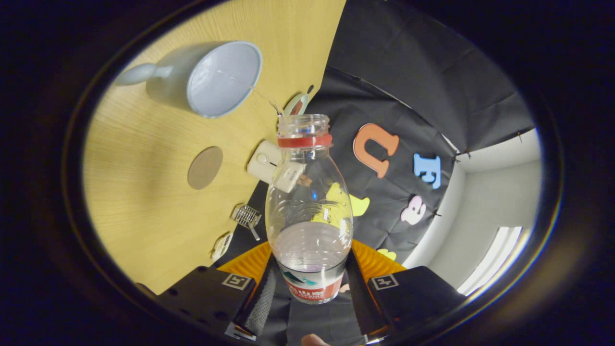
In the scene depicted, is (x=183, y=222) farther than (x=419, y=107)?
No

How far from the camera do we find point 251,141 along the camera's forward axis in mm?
465

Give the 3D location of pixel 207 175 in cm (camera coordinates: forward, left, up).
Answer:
(32.5, 25.2, 1.1)

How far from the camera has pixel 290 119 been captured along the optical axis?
8.4cm

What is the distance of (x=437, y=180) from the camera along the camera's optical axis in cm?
106.0

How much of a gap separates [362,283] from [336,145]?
2.762 feet

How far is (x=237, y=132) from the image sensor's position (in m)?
0.363

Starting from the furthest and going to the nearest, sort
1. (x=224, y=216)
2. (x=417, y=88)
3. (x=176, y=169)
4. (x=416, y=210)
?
(x=416, y=210)
(x=417, y=88)
(x=224, y=216)
(x=176, y=169)

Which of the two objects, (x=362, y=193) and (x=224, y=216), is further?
(x=362, y=193)

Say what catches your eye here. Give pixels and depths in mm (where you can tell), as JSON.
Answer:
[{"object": "round brown coaster", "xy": [205, 167], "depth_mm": 301}, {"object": "wooden table", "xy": [139, 202]}, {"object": "clear plastic bottle", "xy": [307, 211]}, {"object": "pale blue cup", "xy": [211, 79]}, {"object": "round tag", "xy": [295, 105], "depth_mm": 547}, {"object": "sticker", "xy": [222, 246]}]

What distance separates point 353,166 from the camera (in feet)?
2.908

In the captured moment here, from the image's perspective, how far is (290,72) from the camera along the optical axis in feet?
1.298

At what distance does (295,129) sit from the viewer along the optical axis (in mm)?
84

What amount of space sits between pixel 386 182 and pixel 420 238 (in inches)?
30.89

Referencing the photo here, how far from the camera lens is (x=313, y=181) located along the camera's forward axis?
8.9 cm

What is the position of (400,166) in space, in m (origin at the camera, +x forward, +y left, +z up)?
(0.961, -0.613, 0.095)

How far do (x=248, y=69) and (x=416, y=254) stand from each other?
7.353ft

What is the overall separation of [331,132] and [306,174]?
81.7 centimetres
